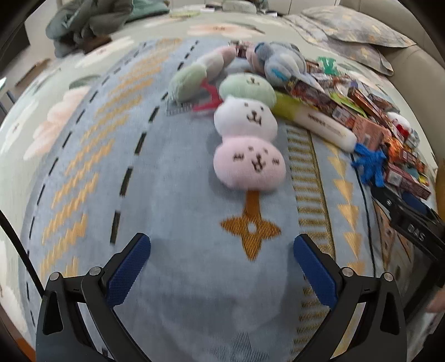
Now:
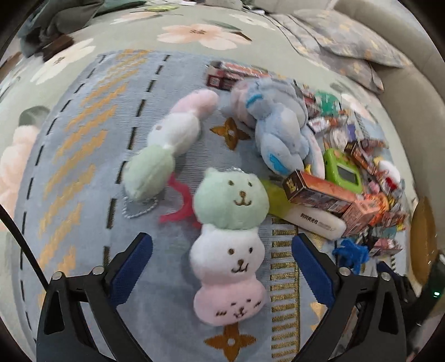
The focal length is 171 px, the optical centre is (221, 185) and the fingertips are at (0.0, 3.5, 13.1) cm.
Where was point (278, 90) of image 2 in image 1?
[278, 45]
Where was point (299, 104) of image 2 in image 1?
[296, 53]
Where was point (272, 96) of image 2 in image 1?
[274, 47]
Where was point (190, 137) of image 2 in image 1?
[217, 63]
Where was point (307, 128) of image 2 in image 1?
[309, 75]
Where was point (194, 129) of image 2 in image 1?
[220, 59]
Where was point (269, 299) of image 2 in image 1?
[290, 177]
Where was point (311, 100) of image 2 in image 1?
[314, 64]
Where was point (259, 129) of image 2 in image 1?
[266, 64]
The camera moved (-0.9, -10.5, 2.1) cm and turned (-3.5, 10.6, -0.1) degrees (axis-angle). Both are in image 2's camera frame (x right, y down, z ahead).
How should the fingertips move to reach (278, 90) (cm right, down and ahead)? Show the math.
In image 1: (278, 45)
Lens distortion: too large to triangulate
Depth ≈ 13.7 cm
Right of the camera ≈ 5.4 cm
Down from the camera ≈ -8.9 cm
From the fingertips = (right, down, depth) − fingertips = (5.4, -8.9, 13.7) − (0.0, 3.5, 13.1) = (5.4, -12.4, 0.6) cm
Between the fingers? no
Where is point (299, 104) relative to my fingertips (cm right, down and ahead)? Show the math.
In image 1: (296, 53)
Lens distortion: too large to triangulate
Depth ≈ 14.4 cm
Right of the camera ≈ 7.9 cm
Down from the camera ≈ -8.1 cm
From the fingertips = (right, down, depth) − fingertips = (7.9, -8.1, 14.4) − (0.0, 3.5, 13.1) = (7.9, -11.6, 1.3) cm
Between the fingers? no
